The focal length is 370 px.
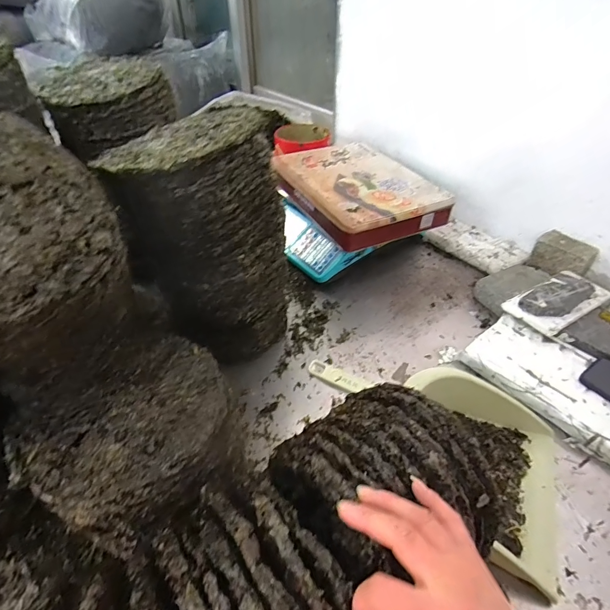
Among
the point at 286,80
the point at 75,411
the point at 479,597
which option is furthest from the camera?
the point at 286,80

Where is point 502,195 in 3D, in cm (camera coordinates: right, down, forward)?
(52.7, -29.3, 98.8)

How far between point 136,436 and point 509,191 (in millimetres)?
1016

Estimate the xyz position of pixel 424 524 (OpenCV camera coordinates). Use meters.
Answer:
(0.083, 0.153, 0.257)

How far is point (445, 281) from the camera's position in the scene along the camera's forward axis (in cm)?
86.3

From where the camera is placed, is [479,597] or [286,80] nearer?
[479,597]

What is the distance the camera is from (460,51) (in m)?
0.913

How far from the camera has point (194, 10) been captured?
1.992 metres

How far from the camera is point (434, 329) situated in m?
0.741

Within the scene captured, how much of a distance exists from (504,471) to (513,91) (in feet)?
2.722

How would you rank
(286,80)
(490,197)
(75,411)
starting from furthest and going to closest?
(286,80) → (490,197) → (75,411)

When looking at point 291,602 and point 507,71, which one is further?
point 507,71

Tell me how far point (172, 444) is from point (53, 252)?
19.8 cm

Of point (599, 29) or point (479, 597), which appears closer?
point (479, 597)

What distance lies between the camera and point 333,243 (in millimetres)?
823

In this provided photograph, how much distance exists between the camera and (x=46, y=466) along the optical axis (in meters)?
0.329

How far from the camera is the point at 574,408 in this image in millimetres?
563

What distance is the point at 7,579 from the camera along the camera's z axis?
410 millimetres

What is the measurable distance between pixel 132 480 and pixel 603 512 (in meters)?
0.572

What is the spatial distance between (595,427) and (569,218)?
51.2 cm

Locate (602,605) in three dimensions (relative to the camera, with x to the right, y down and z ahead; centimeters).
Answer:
(32.5, 32.9, 40.5)

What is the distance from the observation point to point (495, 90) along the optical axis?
89.0 centimetres

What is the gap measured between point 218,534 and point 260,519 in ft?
0.117
